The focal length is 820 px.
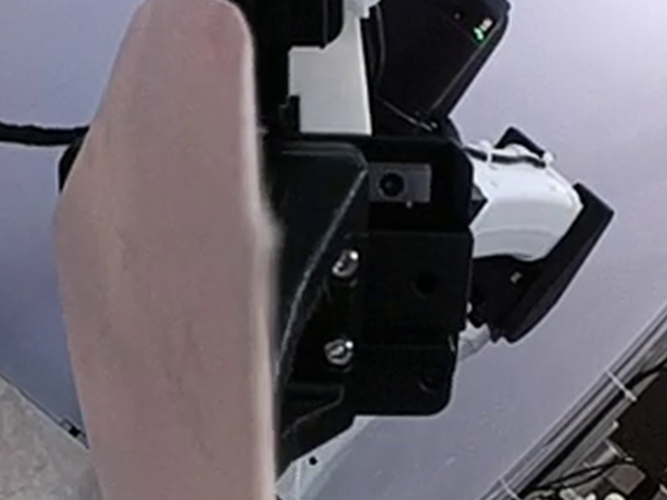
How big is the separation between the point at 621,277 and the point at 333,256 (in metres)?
0.661

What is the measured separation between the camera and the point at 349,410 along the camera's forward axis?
19.1 centimetres

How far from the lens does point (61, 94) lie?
2.400 feet

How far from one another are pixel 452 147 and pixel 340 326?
0.054 m

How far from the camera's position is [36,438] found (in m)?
0.669

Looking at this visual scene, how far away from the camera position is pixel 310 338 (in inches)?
7.04

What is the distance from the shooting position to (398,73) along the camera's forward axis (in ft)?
0.901

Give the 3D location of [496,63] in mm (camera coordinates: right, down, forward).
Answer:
(149, -168, 727)

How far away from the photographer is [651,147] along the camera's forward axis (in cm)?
74.2

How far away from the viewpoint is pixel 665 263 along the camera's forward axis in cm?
76.3

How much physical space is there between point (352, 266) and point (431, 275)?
2.7 centimetres

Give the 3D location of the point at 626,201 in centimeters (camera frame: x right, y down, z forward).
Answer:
(28.0, -4.7, 75.2)

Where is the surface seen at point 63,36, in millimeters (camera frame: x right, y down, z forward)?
(-249, -201, 721)

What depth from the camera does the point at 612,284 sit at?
76.7 cm

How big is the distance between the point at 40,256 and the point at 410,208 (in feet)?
2.093

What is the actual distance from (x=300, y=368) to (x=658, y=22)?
67.1cm

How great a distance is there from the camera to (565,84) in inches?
28.79
